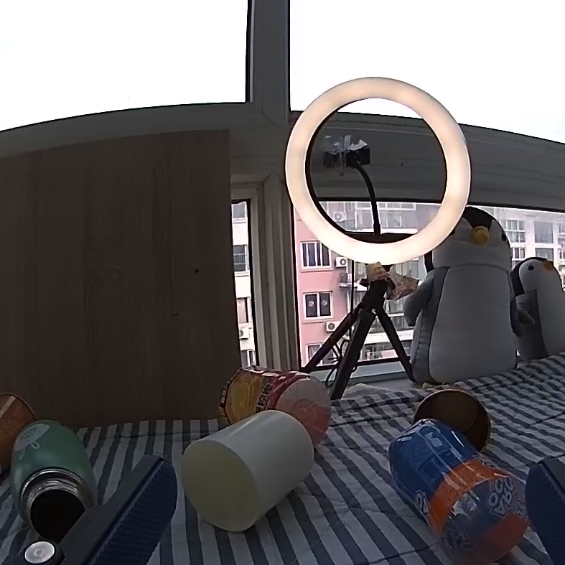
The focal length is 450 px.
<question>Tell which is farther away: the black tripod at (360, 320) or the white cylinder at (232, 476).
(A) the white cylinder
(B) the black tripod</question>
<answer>(B) the black tripod</answer>
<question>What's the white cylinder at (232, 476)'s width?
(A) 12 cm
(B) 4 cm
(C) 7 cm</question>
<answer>(C) 7 cm</answer>
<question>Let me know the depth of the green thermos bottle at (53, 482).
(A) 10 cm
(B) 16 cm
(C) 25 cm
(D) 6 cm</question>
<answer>(C) 25 cm</answer>
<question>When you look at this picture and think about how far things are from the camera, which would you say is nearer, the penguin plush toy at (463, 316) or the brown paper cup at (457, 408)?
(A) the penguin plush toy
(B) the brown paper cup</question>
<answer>(B) the brown paper cup</answer>
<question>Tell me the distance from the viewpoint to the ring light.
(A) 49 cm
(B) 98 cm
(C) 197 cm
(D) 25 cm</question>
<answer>(A) 49 cm</answer>
